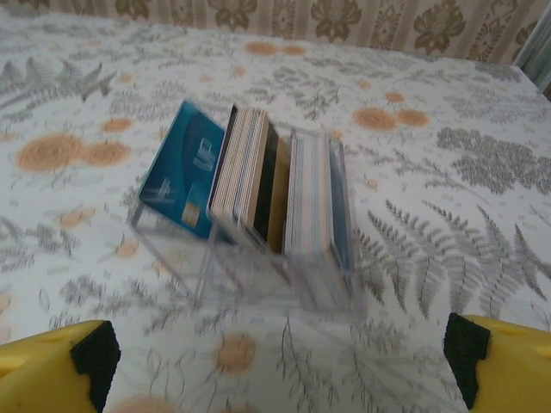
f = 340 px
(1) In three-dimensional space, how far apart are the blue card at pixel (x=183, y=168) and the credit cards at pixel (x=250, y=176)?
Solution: That's roughly 0.038 m.
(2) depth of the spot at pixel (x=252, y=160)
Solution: It's 0.169 m away.
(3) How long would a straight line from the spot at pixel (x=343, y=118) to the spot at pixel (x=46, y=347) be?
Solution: 0.299 m
